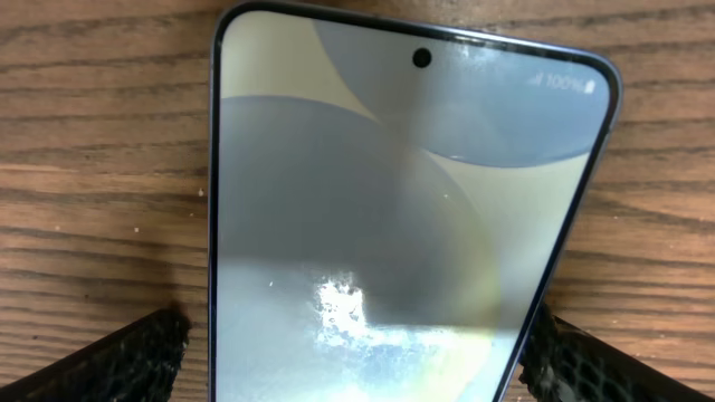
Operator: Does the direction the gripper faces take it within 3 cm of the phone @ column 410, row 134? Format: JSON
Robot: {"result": false}
